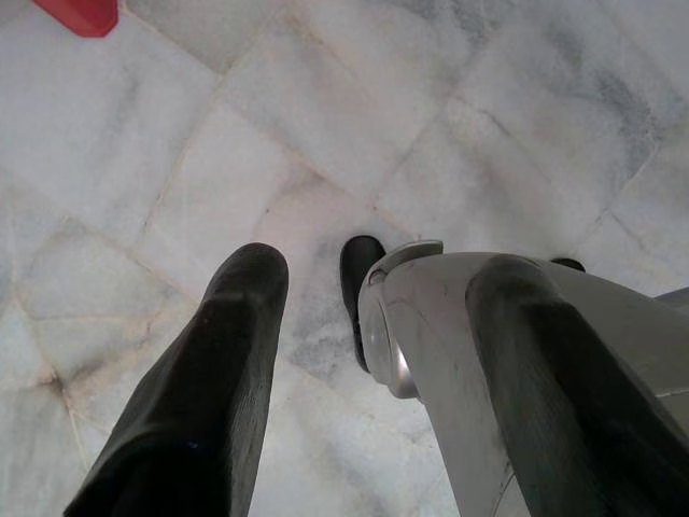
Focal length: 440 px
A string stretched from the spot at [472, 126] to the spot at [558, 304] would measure 591 millimetres.
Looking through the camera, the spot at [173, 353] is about 64 millimetres away.
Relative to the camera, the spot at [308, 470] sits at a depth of 646 millimetres.
